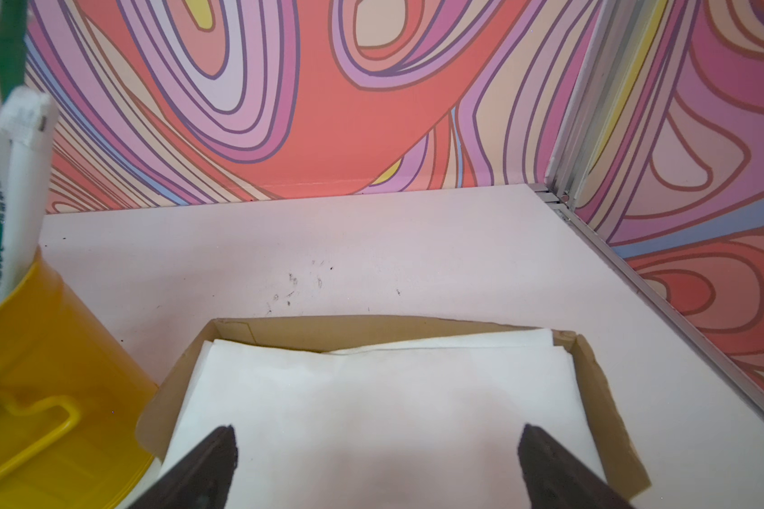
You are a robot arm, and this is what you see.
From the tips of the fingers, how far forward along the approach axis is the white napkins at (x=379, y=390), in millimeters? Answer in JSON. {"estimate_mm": 55}
